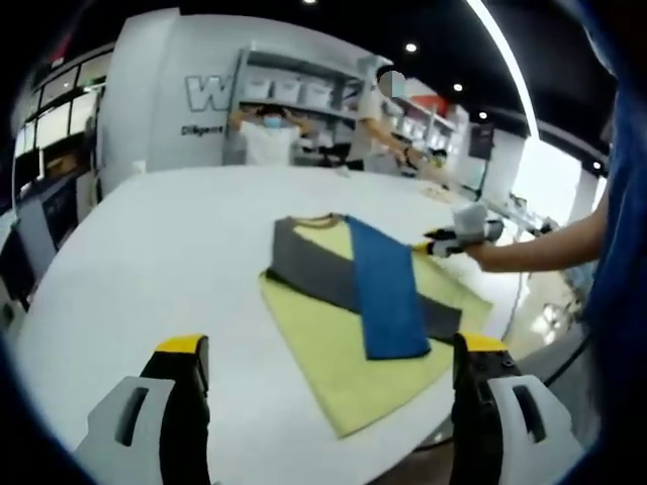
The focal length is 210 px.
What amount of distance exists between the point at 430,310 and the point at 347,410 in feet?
0.70

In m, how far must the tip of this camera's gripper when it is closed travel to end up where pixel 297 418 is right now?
0.12

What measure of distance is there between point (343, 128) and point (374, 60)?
3.898 feet

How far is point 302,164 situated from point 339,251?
6.884ft

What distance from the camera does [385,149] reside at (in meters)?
1.53

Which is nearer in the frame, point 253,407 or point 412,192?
point 253,407

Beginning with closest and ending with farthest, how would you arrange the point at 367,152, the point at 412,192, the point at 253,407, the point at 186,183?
the point at 253,407, the point at 186,183, the point at 412,192, the point at 367,152

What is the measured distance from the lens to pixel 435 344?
0.25 meters

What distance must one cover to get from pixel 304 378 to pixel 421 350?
0.15 metres

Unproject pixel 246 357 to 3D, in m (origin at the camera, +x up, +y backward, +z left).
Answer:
(-0.123, -0.195, 0.088)

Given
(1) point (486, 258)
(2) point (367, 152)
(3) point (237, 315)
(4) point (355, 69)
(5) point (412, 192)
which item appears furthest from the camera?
(4) point (355, 69)

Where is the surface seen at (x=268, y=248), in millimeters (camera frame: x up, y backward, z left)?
(-10, -390, 112)

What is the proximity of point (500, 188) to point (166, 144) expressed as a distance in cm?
633.4

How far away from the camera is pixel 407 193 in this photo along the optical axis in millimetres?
1119

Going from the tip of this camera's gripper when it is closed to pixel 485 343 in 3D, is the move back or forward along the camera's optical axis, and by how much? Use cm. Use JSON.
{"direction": "back", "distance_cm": 4.3}

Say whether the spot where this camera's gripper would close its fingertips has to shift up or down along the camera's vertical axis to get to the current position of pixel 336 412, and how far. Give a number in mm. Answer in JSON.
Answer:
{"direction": "down", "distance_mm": 111}

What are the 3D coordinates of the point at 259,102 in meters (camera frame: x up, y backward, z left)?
(1.382, -1.720, 0.683)

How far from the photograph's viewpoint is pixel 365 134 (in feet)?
4.97

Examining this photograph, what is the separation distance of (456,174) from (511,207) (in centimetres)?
218.0

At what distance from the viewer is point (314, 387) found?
180 mm

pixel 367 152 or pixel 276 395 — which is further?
pixel 367 152

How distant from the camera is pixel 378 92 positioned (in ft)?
4.39

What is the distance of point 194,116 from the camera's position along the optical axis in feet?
6.08

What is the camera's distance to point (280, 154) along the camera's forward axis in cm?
172.6

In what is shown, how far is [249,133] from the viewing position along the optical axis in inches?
61.46

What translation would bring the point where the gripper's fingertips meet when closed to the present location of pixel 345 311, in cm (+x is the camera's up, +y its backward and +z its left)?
(-4.4, -15.9, -2.5)

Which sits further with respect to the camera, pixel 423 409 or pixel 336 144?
pixel 336 144
